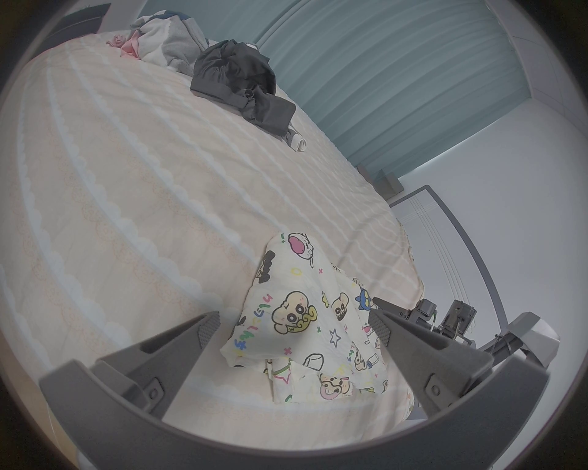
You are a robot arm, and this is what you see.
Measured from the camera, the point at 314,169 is 49.9 cm away.
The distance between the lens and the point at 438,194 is 93.4 cm.
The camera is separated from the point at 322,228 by 36.3 cm.
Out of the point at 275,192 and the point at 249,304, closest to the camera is the point at 249,304.
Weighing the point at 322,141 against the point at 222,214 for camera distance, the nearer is the point at 222,214.
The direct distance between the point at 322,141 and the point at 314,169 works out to 45.0 cm.
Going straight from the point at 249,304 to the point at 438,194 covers 144.5 cm.
